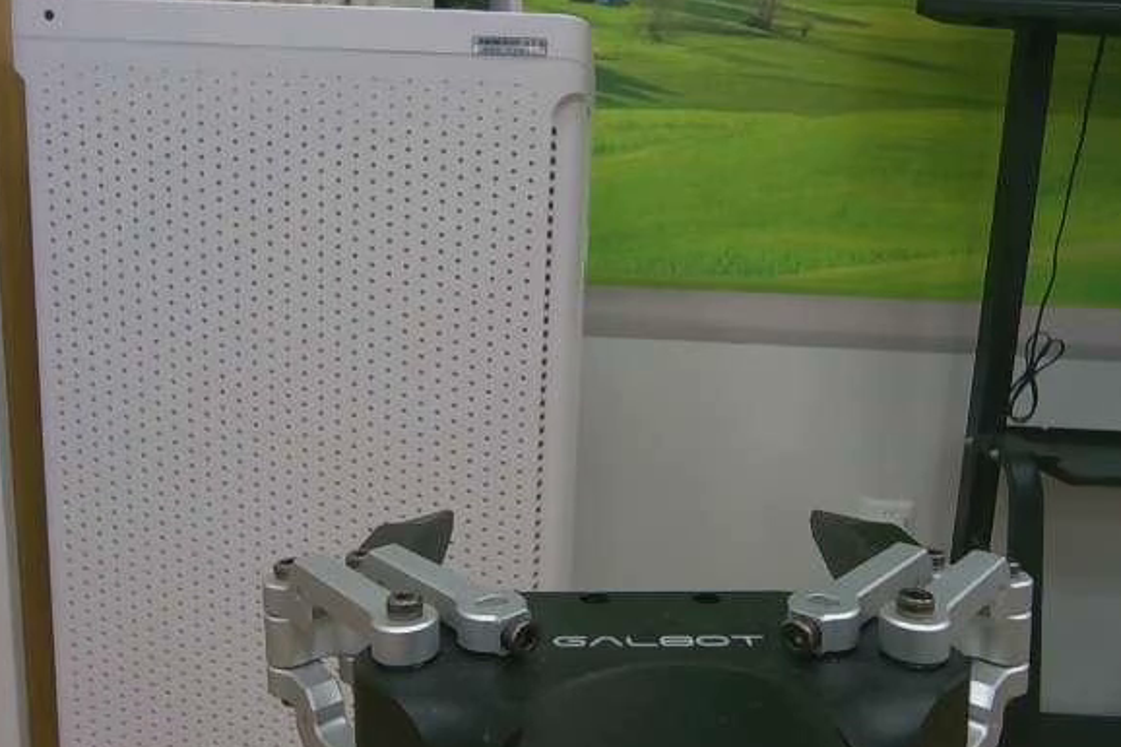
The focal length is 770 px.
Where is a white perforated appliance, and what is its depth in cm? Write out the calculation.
Location: (303, 379)
Edges: (41, 399), (578, 399)
Apparent size = 578 - 41 = 537 px
True size ~ 55.7 cm
Distance from the camera = focal length * true size / apparent size = 770 * 55.7 / 537 = 79.9 cm
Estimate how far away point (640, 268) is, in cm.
126.5
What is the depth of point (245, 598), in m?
0.80
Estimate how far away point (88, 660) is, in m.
0.83
